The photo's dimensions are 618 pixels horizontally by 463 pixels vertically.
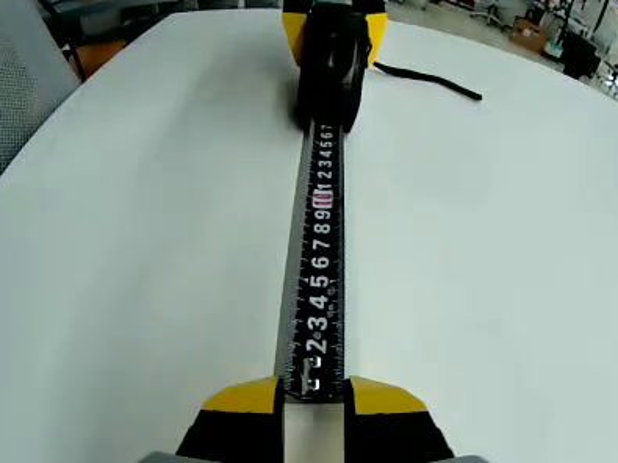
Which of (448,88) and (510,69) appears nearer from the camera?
(448,88)

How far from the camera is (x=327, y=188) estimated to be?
18.3cm

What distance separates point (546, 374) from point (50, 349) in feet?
0.829

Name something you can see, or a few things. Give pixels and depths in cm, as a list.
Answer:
- blade [316,277]: 14.9 cm
- case [332,72]: 19.8 cm
- thin black strap [424,77]: 30.6 cm

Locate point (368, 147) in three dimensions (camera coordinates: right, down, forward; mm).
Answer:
(42, -59, 226)

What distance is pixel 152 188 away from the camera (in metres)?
0.188

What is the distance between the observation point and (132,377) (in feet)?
0.393

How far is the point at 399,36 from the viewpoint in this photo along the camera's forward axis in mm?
403

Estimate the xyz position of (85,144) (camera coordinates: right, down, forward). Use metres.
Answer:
(-0.178, -0.067, 0.213)

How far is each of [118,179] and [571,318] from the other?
0.302m

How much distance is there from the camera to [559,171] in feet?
0.787

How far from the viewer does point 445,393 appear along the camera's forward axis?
12.6cm

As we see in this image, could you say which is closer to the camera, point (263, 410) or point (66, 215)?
point (263, 410)

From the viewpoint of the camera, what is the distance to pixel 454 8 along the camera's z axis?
367.2 centimetres

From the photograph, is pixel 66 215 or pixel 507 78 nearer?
pixel 66 215

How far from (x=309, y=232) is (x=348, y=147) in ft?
0.288

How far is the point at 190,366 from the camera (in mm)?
127

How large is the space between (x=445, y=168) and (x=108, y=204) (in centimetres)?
22.7
